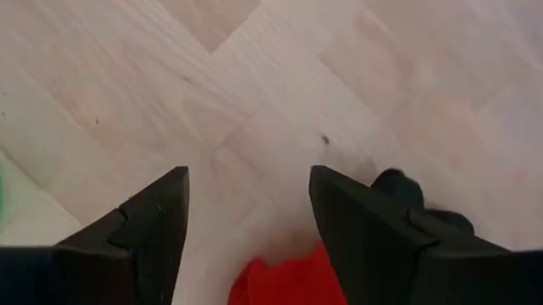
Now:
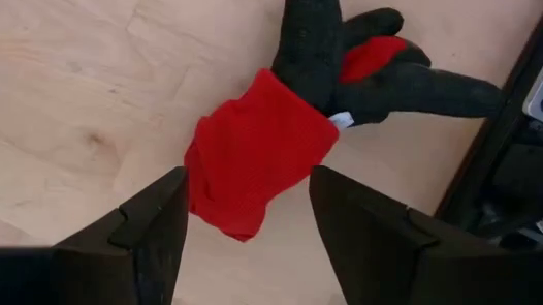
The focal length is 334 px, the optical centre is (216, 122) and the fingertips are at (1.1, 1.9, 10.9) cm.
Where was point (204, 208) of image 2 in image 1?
out of view
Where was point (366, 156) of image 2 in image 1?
out of view
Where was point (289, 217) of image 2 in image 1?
out of view
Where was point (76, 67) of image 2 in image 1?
[157, 171]
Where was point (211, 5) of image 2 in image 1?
[295, 156]
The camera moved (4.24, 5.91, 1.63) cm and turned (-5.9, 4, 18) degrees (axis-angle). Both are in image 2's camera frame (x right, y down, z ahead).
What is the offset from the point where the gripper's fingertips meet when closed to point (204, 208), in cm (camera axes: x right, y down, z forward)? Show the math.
Match in image 1: out of view, so can't triangulate
Depth by eye: about 18.0 cm
Right of the camera = (x - centre x) * depth / focal length = (204 - 216) * 18.0 / 334 = -0.6 cm
Down from the camera = (y - centre y) * depth / focal length = (208 - 122) * 18.0 / 334 = 4.6 cm
Offset = (right, down, depth) - fingertips = (-0.6, 4.6, 18.0) - (1.1, 1.9, 10.9) = (-1.7, 2.7, 7.1) cm
Between the fingers? no
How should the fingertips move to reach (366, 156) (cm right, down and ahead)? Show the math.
Match in image 1: out of view, so can't triangulate
Depth by eye: about 23.2 cm
Right of the camera = (x - centre x) * depth / focal length = (366 - 216) * 23.2 / 334 = 10.4 cm
Down from the camera = (y - centre y) * depth / focal length = (156 - 122) * 23.2 / 334 = 2.4 cm
Offset = (right, down, depth) - fingertips = (10.4, 2.4, 23.2) - (1.1, 1.9, 10.9) = (9.3, 0.5, 12.3) cm
Between the fingers? no
